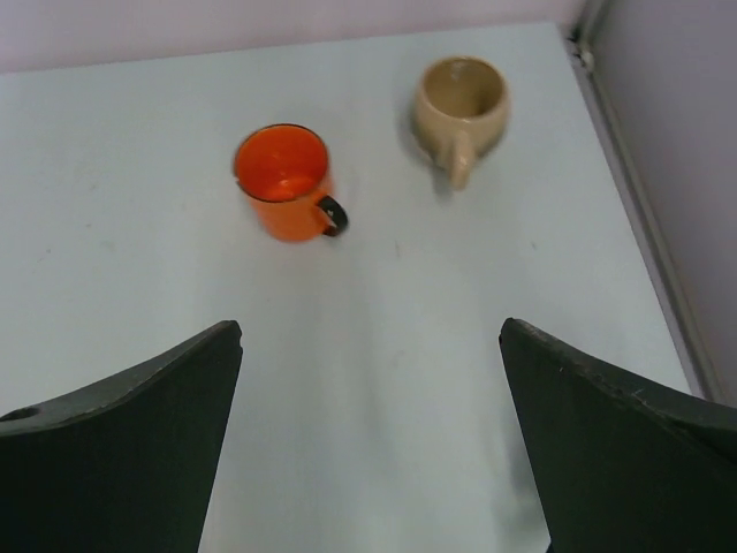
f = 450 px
<question>Which way, right or left in the image, would the orange mug seen at <283, 182> be shoved if the beige mug seen at <462, 106> were pushed straight into it?
(A) left
(B) right</question>
<answer>(A)</answer>
<question>Reading across the image the way English is read, which one comes later, the orange mug seen at <283, 182> or the beige mug seen at <462, 106>?
(A) the beige mug
(B) the orange mug</question>
<answer>(A)</answer>
